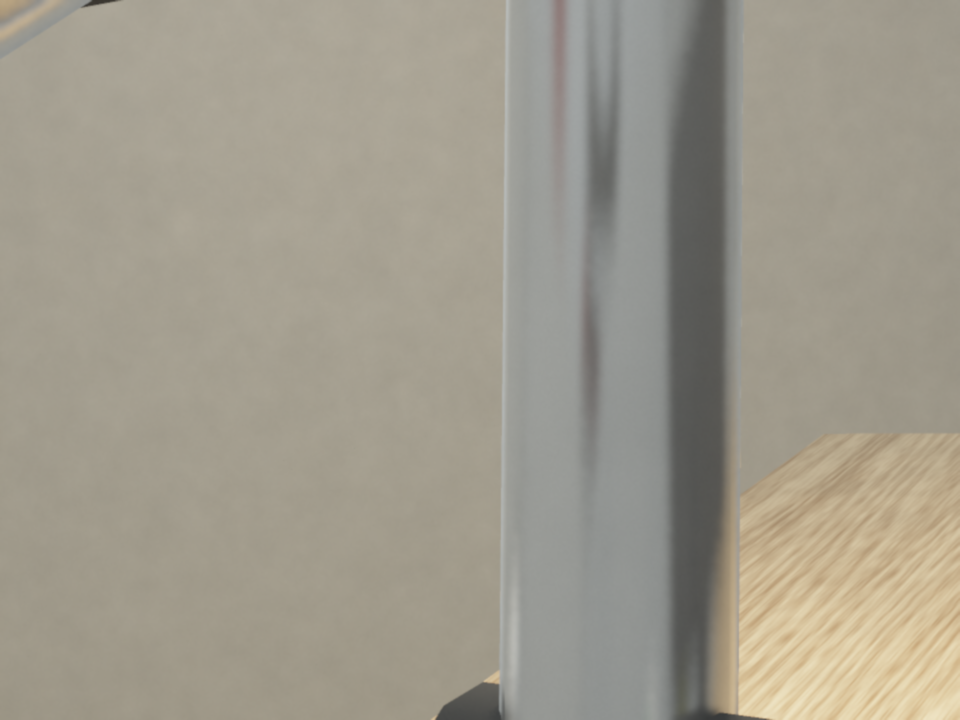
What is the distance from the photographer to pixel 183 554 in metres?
2.664

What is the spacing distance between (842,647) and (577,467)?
69.6 centimetres

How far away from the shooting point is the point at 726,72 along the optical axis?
517 mm

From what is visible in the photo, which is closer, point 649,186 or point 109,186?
point 649,186

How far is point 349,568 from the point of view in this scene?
8.871 ft

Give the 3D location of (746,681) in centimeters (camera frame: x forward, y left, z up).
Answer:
(111.7, -16.4, -19.8)

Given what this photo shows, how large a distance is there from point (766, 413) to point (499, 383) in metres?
0.416

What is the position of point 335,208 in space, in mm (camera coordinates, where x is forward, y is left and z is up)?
(2617, 209, 219)

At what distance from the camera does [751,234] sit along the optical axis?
2.715m

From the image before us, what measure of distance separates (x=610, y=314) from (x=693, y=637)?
0.093 metres

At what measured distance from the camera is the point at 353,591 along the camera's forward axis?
2.710 metres

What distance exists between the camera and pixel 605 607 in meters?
0.501

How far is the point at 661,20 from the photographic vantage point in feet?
1.655

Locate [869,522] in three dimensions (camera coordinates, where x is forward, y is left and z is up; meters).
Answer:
(1.408, -0.303, -0.126)

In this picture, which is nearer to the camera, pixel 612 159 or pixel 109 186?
pixel 612 159

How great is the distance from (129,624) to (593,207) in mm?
2274

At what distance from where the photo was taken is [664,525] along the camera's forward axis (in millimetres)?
502

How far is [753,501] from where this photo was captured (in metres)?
1.512

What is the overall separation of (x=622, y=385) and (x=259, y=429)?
2.182m

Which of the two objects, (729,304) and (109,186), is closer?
(729,304)

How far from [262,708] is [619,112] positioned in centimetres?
232.1
